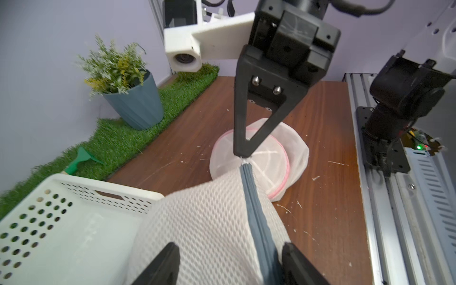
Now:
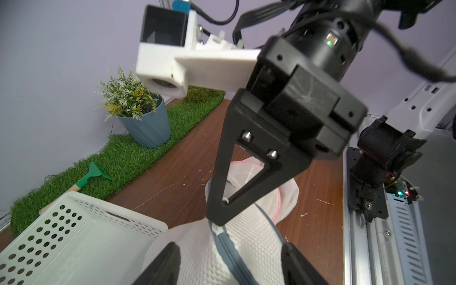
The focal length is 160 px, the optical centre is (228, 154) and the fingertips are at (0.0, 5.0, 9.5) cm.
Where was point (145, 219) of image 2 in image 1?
[140, 192]
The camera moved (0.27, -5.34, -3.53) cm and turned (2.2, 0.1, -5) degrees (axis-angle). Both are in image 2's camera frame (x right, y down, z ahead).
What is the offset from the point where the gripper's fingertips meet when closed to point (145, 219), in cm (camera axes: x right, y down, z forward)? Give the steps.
In image 1: (140, 192)
Lens distortion: small, but non-square pixels can throw off triangulation
Depth ~ 28.1 cm
Right of the camera ~ -14.5 cm
Down from the camera ~ 10.6 cm
Offset = (right, down, depth) - fingertips = (-14.5, 10.6, 28.1) - (0.0, 5.0, 9.5) = (-14.5, 5.6, 18.6) cm
Between the fingers? no
